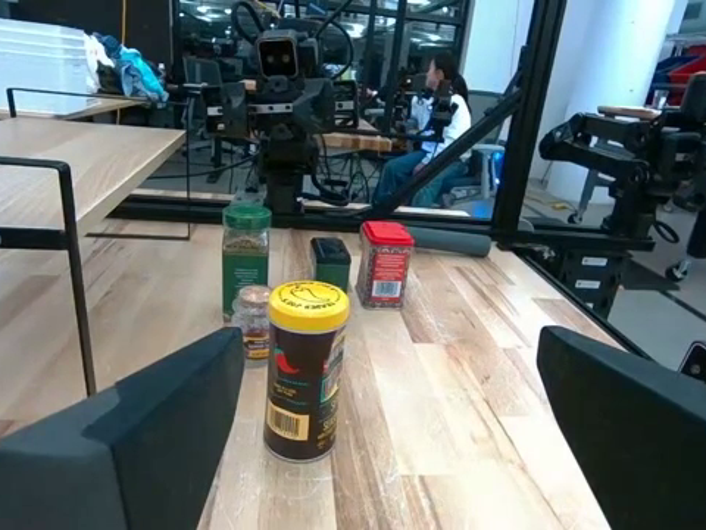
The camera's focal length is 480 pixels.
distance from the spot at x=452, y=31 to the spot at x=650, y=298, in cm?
Roughly 245.0cm in a straight line.
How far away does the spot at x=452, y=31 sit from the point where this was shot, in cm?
It's roughly 374.4cm from the lens.
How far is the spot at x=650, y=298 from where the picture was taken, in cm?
Somewhere near 277.1cm.
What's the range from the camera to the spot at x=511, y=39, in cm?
Maybe 394.5cm.
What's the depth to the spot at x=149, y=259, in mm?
595mm, roughly.
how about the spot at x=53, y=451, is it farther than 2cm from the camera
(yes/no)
Yes.
